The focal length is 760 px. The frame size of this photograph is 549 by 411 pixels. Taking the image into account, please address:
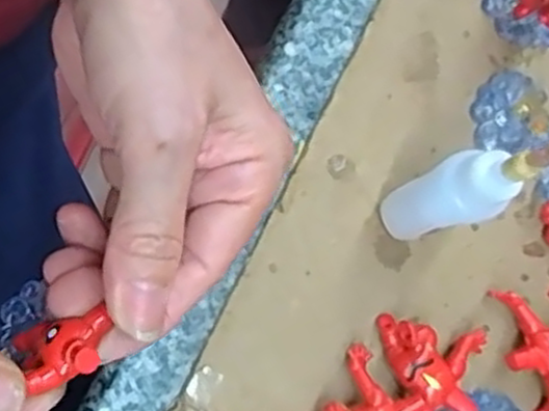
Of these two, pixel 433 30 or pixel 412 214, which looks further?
pixel 433 30

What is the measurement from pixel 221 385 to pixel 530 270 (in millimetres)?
128

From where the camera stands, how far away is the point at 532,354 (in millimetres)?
293

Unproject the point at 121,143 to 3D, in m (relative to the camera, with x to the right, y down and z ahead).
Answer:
(-0.042, -0.017, 0.199)

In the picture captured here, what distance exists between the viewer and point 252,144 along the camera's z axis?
0.722 ft

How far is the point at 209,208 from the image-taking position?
8.73 inches

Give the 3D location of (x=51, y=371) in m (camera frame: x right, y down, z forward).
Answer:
(-0.062, 0.046, 0.207)

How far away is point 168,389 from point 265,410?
35 mm

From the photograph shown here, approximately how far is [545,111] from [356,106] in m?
0.073

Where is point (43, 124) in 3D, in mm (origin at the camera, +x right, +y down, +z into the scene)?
(-136, -48, 426)

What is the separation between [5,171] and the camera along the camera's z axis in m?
0.407

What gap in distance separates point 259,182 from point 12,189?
0.766 ft

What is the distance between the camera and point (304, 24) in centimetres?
31.2

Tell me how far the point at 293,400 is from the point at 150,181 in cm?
12.2

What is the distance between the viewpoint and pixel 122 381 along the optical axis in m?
0.275

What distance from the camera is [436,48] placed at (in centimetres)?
31.8

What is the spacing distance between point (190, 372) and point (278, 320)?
0.122 feet

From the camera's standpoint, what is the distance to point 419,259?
30.3cm

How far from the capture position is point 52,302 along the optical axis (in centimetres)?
21.5
